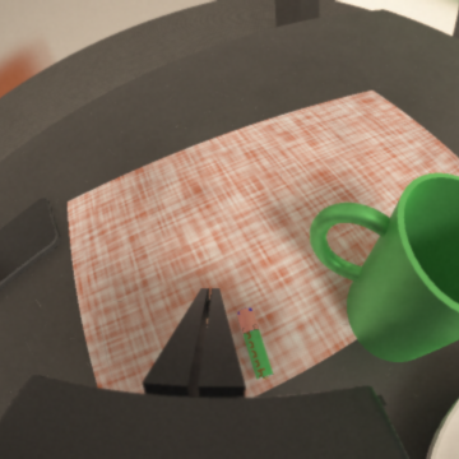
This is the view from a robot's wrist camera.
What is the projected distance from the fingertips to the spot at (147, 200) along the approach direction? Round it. About 10 cm
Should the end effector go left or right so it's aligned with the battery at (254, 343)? Right
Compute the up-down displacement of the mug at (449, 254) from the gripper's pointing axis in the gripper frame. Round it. 3 cm up
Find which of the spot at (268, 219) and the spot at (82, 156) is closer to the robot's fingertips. The spot at (268, 219)
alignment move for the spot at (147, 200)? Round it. 6 cm to the left, then 4 cm up
